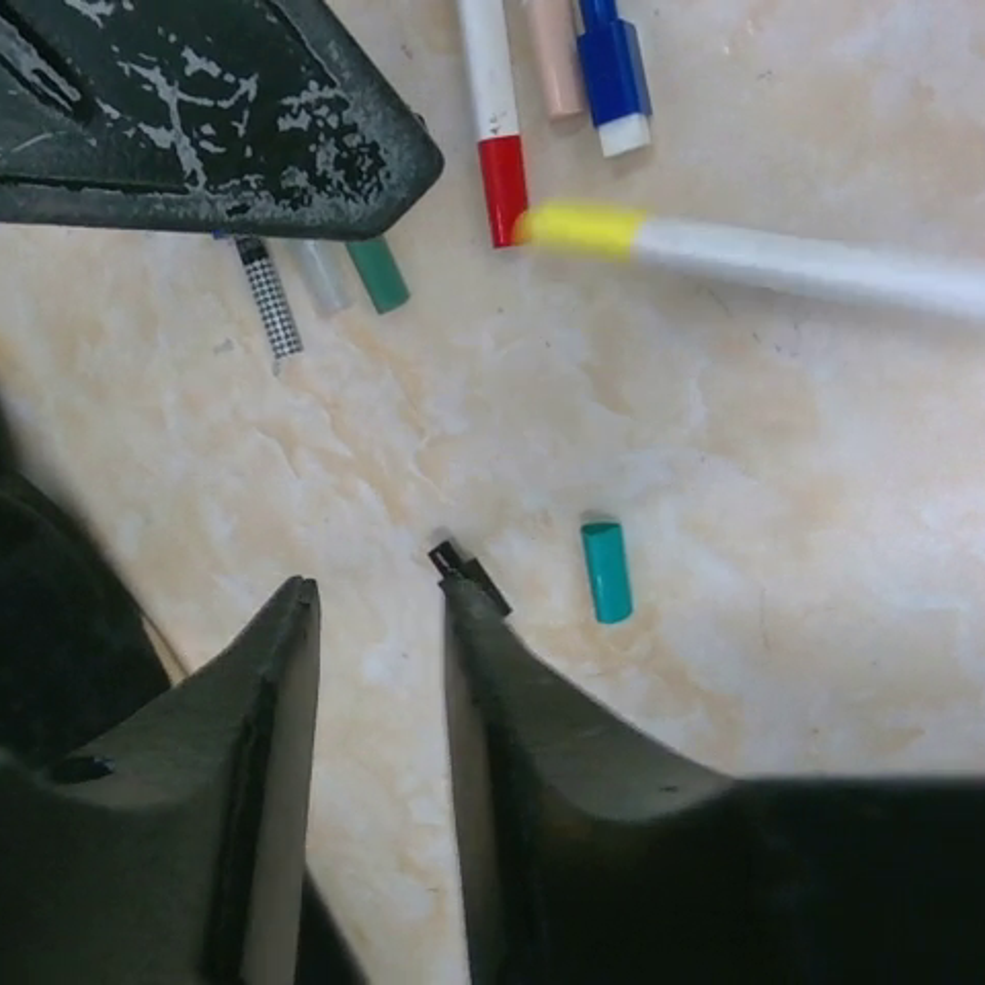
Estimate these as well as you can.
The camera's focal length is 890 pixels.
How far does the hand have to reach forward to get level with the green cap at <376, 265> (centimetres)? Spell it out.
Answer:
sixteen centimetres
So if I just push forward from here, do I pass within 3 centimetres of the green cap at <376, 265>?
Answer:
no
